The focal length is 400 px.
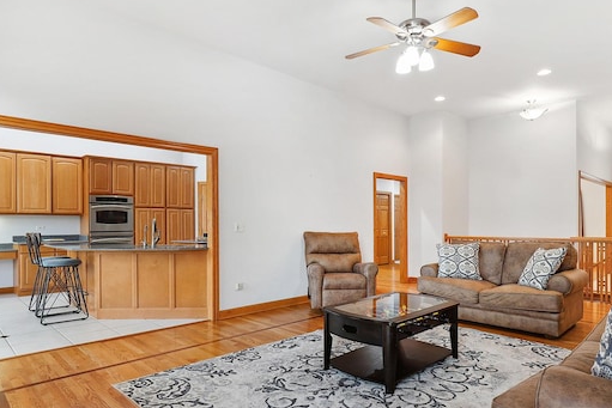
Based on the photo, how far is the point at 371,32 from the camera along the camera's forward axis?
4.32m

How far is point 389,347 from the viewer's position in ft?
8.66

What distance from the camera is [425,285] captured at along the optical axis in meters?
4.81

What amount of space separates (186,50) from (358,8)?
79.6 inches

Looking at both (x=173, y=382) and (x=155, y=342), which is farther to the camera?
(x=155, y=342)

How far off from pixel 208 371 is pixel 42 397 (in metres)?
1.11

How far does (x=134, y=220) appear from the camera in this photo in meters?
7.52

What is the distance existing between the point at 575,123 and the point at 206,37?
595 cm

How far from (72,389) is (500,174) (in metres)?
7.31

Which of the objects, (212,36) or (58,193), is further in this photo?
(58,193)

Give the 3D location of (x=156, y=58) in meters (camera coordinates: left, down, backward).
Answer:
(1.61, -1.57, -4.41)

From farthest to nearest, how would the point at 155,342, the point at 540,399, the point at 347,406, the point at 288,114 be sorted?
the point at 288,114
the point at 155,342
the point at 347,406
the point at 540,399

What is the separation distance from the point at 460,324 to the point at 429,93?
371 centimetres

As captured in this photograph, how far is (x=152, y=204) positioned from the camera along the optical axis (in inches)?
309

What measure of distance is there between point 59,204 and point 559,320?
749 cm

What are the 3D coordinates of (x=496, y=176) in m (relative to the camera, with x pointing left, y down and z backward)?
(-3.64, -0.52, -7.49)

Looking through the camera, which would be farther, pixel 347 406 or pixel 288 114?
pixel 288 114

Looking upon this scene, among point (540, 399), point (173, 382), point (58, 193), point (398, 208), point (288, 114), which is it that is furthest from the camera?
point (398, 208)

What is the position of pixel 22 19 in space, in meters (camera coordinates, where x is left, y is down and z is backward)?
(2.45, -1.59, -3.60)

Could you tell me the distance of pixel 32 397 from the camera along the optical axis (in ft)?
8.86

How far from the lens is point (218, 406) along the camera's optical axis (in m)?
2.54

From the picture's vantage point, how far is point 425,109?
7.33 m

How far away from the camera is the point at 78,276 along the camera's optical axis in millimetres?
5484
